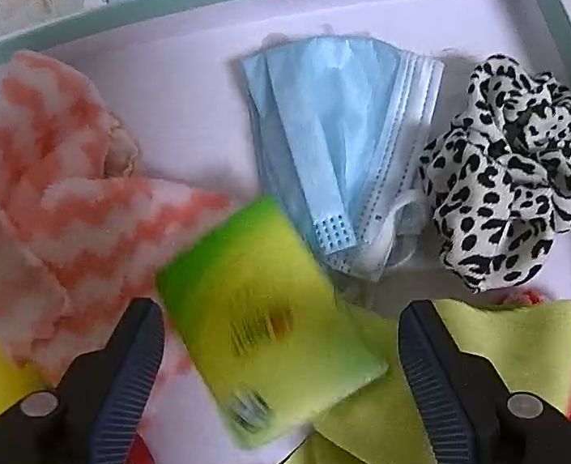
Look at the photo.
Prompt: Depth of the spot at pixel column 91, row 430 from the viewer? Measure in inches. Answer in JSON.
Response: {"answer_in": 3.0}

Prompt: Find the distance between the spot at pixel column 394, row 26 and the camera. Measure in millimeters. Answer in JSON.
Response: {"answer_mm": 201}

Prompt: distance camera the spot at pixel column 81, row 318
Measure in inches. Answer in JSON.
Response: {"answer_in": 5.8}

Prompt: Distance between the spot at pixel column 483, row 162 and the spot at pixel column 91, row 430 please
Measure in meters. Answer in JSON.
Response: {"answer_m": 0.122}

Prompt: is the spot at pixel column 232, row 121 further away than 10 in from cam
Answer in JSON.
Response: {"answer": false}

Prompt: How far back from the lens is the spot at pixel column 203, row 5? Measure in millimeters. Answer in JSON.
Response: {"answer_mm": 200}

